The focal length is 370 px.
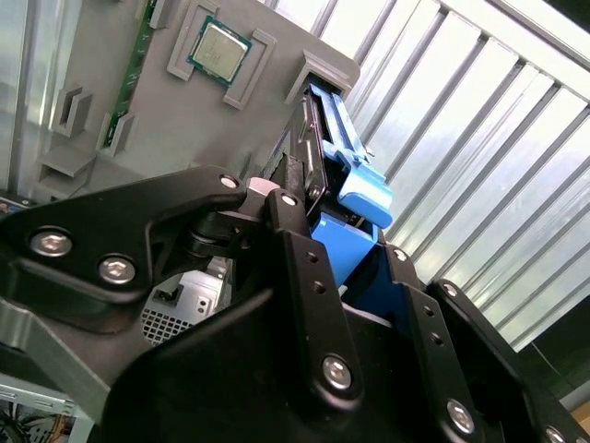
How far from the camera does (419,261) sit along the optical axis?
1.296 ft

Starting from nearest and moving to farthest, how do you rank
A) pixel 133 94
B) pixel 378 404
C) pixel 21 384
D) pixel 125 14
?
pixel 378 404 → pixel 21 384 → pixel 125 14 → pixel 133 94

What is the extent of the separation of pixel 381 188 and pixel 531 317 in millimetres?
418

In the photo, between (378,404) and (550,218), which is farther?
(550,218)

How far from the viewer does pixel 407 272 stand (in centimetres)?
11.6

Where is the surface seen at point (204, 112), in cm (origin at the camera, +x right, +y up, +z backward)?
(-7.5, 9.0, -30.6)

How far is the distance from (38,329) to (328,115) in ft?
0.552

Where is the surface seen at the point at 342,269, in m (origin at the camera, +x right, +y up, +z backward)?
(0.017, -0.018, -0.130)

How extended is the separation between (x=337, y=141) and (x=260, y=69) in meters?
0.145

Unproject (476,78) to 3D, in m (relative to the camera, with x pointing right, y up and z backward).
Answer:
(0.152, 0.117, -0.301)

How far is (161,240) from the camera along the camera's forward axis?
0.089 meters

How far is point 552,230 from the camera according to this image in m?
0.376

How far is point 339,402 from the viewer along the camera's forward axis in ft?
0.193

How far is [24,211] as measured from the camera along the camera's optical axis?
0.069 metres

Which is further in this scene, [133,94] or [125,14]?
[133,94]

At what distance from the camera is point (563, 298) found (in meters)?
0.425

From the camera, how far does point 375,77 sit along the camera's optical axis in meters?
0.300

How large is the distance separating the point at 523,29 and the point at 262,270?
0.311 metres

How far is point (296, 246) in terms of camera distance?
0.090m

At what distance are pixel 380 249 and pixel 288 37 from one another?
215 millimetres

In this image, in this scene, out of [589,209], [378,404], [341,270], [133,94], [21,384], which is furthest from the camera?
[589,209]

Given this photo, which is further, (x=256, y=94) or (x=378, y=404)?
(x=256, y=94)

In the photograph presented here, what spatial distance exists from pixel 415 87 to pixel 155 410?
312mm
